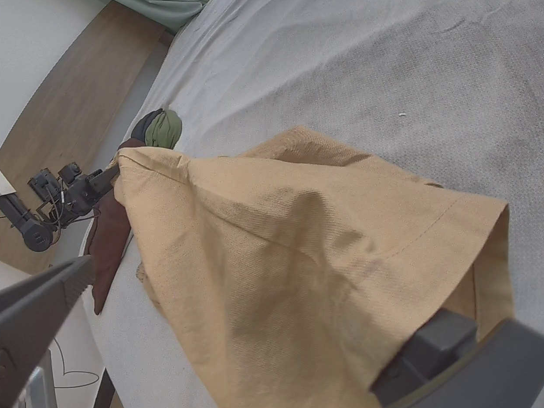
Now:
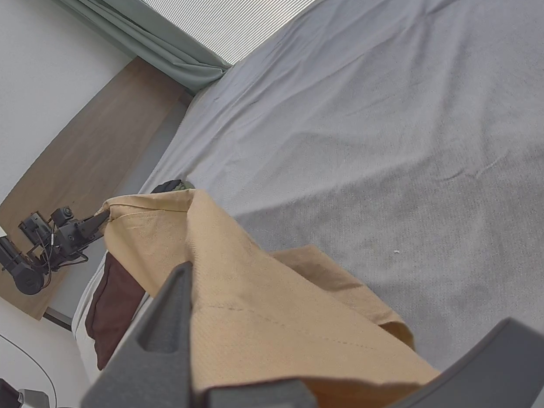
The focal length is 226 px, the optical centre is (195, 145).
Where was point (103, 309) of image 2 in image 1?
[95, 251]
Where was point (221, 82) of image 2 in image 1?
[201, 15]
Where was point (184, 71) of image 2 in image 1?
[161, 8]
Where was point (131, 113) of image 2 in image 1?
[111, 58]
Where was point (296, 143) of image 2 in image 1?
[275, 39]
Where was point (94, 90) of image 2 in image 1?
[70, 41]
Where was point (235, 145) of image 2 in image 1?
[214, 62]
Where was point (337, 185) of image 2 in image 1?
[321, 63]
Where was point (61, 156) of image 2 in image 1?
[43, 110]
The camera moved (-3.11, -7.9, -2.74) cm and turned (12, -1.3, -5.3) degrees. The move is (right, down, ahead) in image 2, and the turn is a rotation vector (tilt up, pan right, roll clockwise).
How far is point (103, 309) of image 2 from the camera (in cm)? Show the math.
Match in image 1: (95, 251)
Lens distortion: too large to triangulate
Depth ≈ 46.8 cm
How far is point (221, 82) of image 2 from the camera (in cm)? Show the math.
Match in image 1: (201, 15)
Lens distortion: too large to triangulate
Depth ≈ 117.3 cm
